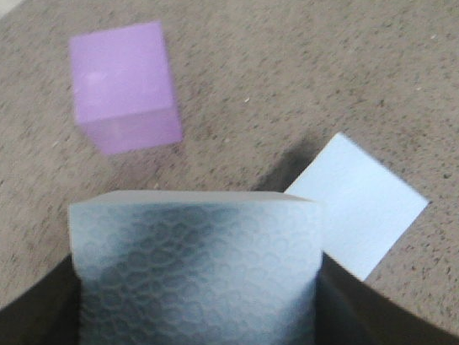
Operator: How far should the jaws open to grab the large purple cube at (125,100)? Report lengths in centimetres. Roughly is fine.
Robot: 6
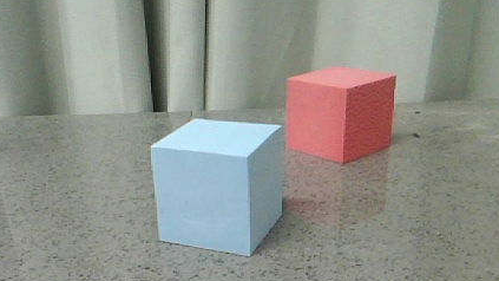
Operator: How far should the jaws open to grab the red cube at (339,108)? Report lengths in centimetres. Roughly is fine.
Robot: 8
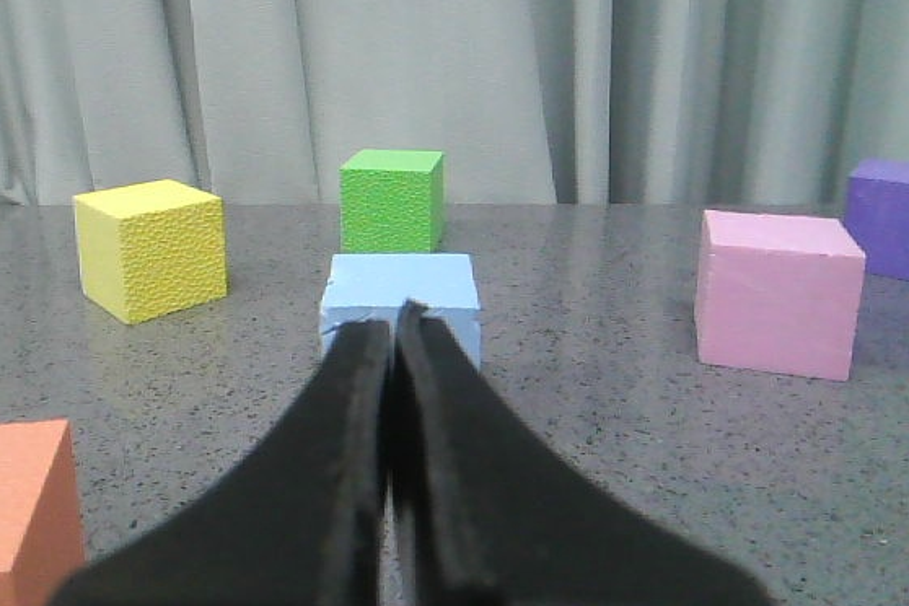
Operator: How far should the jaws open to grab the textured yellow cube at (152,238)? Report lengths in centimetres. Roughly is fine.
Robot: 8
